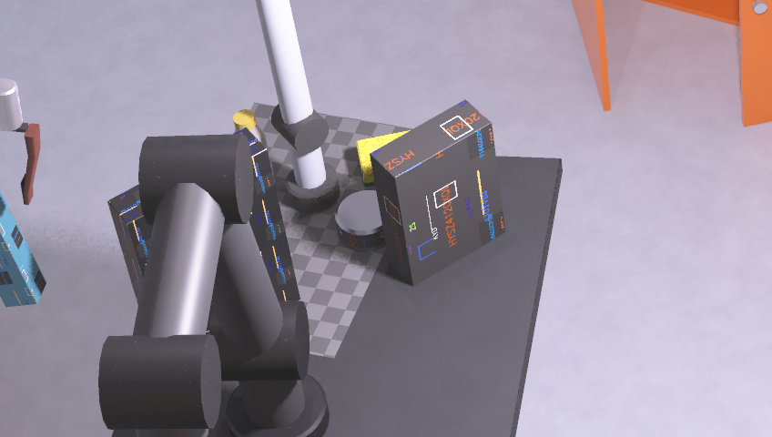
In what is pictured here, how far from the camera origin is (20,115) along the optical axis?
9.542 ft

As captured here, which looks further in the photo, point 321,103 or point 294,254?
point 321,103

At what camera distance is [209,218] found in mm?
2583

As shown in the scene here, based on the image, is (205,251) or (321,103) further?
(321,103)

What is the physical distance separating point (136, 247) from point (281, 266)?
0.248 metres

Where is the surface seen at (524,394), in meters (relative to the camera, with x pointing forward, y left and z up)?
(4.238, -0.245, -0.311)

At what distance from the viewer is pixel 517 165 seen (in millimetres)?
3351

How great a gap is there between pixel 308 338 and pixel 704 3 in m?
2.102

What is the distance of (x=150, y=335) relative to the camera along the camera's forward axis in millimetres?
2488

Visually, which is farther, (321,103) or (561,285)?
(321,103)

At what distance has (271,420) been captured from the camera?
118.82 inches

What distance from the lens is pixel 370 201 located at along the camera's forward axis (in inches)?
129.42

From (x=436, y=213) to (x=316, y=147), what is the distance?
0.211 meters

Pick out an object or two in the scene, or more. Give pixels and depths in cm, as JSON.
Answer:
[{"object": "box", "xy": [439, 192], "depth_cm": 313.5}]

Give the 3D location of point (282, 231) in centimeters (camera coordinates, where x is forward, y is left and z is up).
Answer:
(312.7, 13.5, -1.7)

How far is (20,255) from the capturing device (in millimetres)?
3058

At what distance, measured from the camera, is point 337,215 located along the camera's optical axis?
10.754 ft

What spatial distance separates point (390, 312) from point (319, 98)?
1.693m
